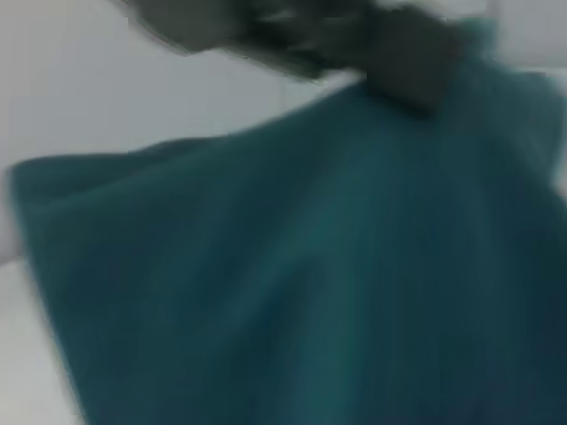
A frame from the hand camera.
Q: how far away is the spot at pixel x=31, y=49 from the camera in this shot
(in cm) A rough figure will do.
A: 63 cm
Q: Can you tell how far the spot at pixel x=88, y=16 is from the camera (cm)? A rough figure will do.
A: 66 cm
Q: How far into the scene is the spot at pixel x=16, y=137, counting from the camera (cm)? A rough figure will do.
A: 64 cm
Q: distance from camera to the spot at pixel x=47, y=13 (cm)? A rough figure will do.
A: 64 cm
Q: Camera-wise, the spot at pixel x=25, y=66 or the spot at pixel x=189, y=123, which is closer?
A: The spot at pixel x=25, y=66
Q: How far back from the lens is the spot at pixel x=97, y=107 (cm)? A rough figure will do.
A: 68 cm
